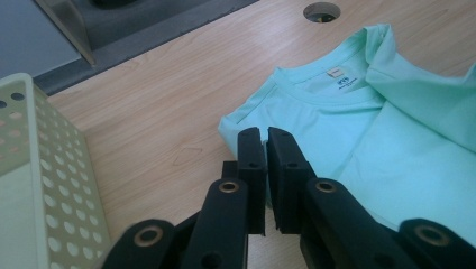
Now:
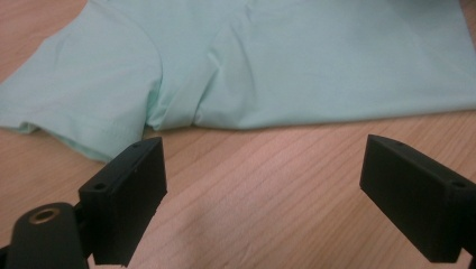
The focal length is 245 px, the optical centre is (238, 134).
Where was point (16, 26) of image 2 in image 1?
[169, 135]
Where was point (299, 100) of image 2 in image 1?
hidden
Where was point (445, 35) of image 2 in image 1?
out of view
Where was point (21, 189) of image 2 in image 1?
out of view
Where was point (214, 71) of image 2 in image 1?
hidden
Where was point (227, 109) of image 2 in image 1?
hidden
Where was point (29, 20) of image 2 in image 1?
[178, 130]
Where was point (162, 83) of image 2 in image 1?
hidden
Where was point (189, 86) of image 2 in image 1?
hidden
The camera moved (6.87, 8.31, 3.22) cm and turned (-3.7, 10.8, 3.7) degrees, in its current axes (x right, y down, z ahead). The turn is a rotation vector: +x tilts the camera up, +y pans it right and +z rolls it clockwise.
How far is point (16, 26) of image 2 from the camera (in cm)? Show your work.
Same point in image 1: (169, 135)
Lens distortion: small
With the camera's turn undone = (169, 135) rotated by (3.7, -10.8, -3.7) degrees = (115, 125)
Disparity in x = 115 − 16 = 99 px
Pixels from centre = 115 − 238 = -123 px
Depth = (focal length × move right − pixels from centre × move ahead) ÷ disparity = (245 × 6.87 − (-123) × 3.22) ÷ 99 = (1683.15 − (-396.06)) ÷ 99 = 2079.21 ÷ 99 = 21.0 cm
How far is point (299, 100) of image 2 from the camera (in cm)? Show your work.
Same point in image 1: hidden, so can't triangulate
Depth by eye ≈ 16.5 cm
